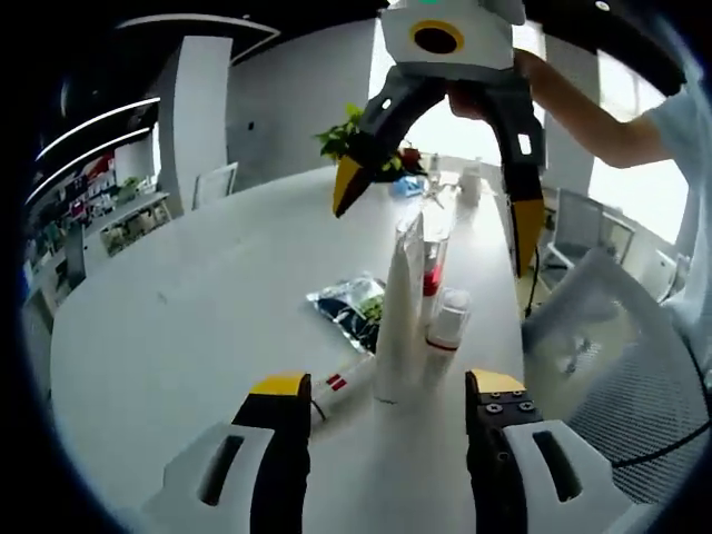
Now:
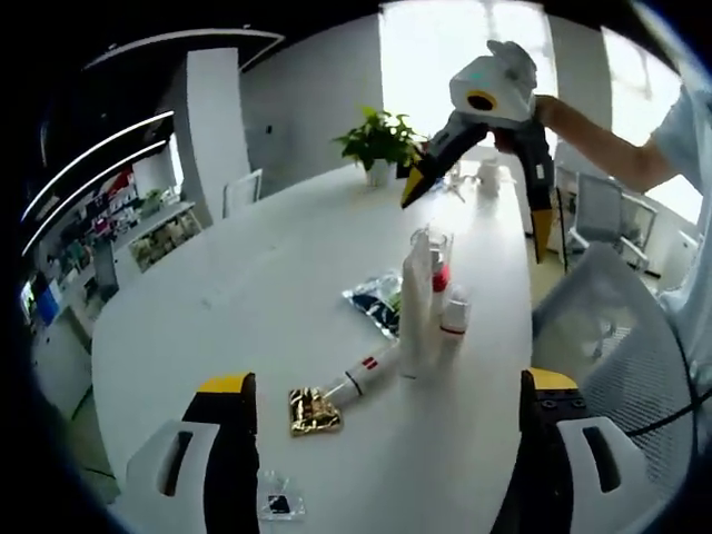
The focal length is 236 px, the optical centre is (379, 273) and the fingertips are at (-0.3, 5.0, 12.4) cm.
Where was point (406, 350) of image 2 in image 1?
[385, 365]
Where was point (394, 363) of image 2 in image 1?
[367, 381]
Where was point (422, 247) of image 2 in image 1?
[417, 236]
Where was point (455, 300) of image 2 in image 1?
[450, 308]
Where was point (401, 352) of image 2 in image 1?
[377, 366]
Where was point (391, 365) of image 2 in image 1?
[362, 384]
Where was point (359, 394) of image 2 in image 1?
[323, 419]
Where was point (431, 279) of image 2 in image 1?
[422, 279]
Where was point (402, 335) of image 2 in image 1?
[381, 345]
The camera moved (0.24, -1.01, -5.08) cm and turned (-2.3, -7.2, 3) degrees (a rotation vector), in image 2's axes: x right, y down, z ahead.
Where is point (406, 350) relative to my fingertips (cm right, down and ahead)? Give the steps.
In image 1: (385, 365)
Lens distortion: small
Corrected for the turn = (385, 365) rotated by (2.3, 7.2, -3) degrees = (419, 354)
Disparity in x = 419 − 406 = 13 px
Pixels from centre = 419 − 379 = 40 px
Depth = (focal length × move right − pixels from centre × move ahead) ÷ disparity = (236 × 0.24 − 40 × (-5.08)) ÷ 13 = (56.64 − (-203.2)) ÷ 13 = 259.84 ÷ 13 = 20.0 cm
Right of the camera ≈ 2.4 cm
Down from the camera ≈ 6.8 cm
Offset = (right, down, depth) − fingertips = (2.4, 6.8, 20.0) − (-0.3, 5.0, 12.4) = (2.7, 1.8, 7.6) cm
Between the fingers? no
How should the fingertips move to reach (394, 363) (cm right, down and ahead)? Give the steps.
In image 1: (367, 381)
Lens distortion: small
Corrected for the turn = (367, 381) rotated by (2.3, 7.2, -3) degrees = (402, 370)
Disparity in x = 402 − 394 = 8 px, too small to triangulate
Depth ≈ 27.1 cm
Right of the camera ≈ 1.8 cm
Down from the camera ≈ 10.8 cm
Offset = (right, down, depth) − fingertips = (1.8, 10.8, 27.1) − (-0.3, 5.0, 12.4) = (2.1, 5.8, 14.7) cm
Between the fingers? no
